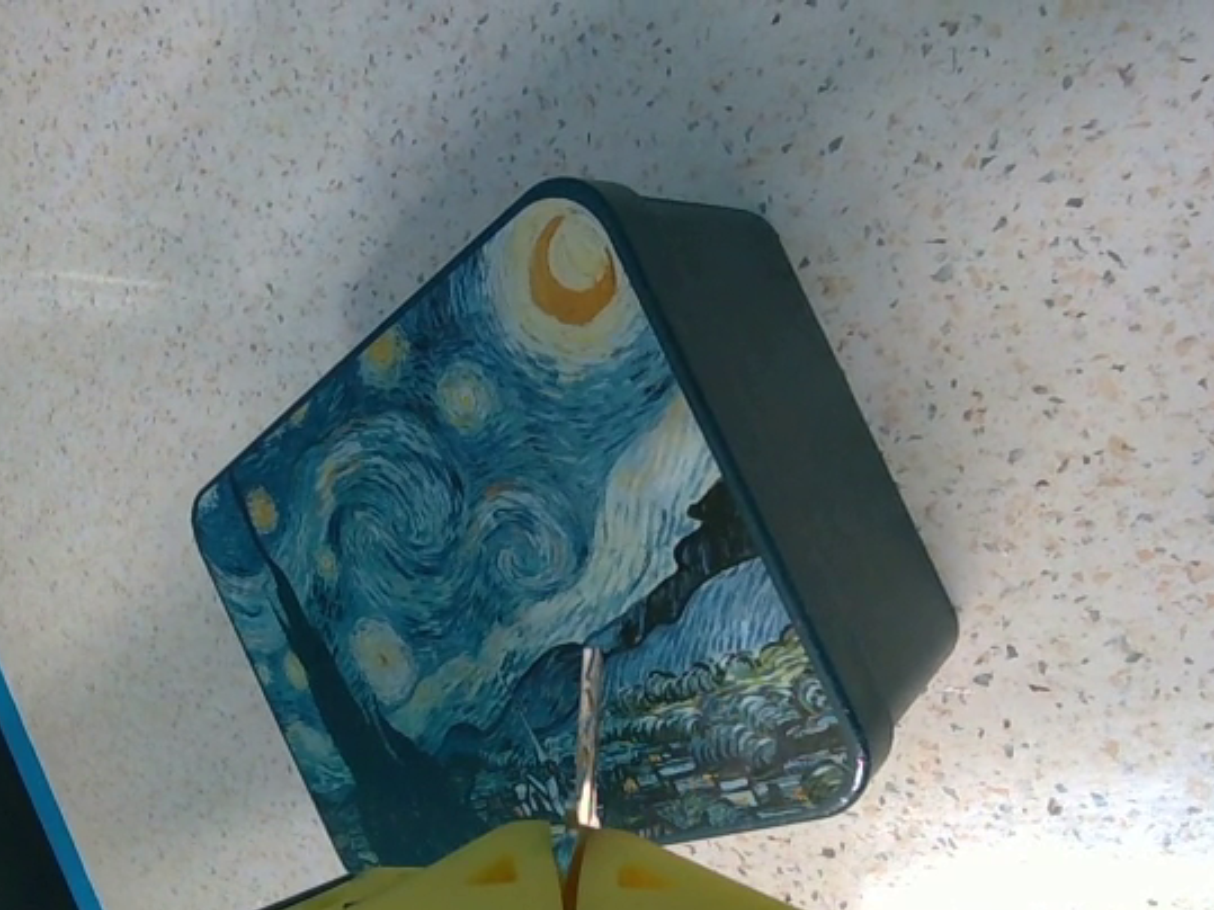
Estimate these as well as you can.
Q: Ignore everything else; how wide is the swirl-painted box lid, in millimeters? No need to be exact. Leave out the unit.
A: 127
Q: Could you tell me how long the swirl-painted box lid is in the real world, in millimeters? No need to be exact. Leave out the unit.
A: 184
